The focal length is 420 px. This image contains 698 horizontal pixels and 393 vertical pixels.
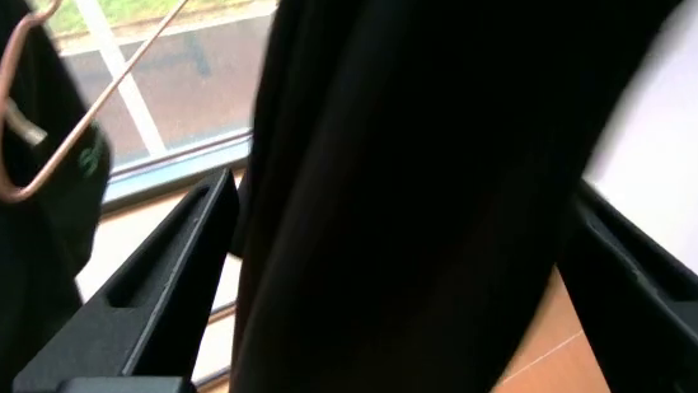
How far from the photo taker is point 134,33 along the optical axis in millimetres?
941

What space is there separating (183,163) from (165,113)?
174 mm

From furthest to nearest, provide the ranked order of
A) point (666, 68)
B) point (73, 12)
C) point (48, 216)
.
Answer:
1. point (666, 68)
2. point (73, 12)
3. point (48, 216)

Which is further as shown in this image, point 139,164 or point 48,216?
point 139,164

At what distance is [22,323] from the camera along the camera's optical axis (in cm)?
41.4

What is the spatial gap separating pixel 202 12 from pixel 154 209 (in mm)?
580

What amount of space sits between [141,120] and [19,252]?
766 millimetres

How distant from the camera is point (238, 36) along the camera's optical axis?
1069 mm

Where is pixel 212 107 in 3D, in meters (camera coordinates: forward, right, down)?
(1.204, -0.393, -0.257)

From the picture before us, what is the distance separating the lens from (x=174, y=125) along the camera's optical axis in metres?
1.186

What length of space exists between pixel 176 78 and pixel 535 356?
1.254 meters

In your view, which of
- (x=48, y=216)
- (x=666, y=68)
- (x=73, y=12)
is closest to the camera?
(x=48, y=216)

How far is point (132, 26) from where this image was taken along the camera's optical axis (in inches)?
36.52

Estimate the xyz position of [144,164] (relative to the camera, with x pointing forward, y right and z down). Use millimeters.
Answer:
(1219, -598, -93)

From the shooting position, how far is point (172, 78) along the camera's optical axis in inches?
42.17

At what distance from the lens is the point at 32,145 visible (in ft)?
1.479

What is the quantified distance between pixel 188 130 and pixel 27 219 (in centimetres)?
82.5

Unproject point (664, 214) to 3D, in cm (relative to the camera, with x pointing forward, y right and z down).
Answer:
(120.5, 93.4, 5.3)

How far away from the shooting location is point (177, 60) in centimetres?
103.9

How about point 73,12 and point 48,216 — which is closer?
point 48,216

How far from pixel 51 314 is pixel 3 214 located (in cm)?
12.0

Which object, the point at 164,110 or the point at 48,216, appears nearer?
the point at 48,216

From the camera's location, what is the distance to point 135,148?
116.9cm
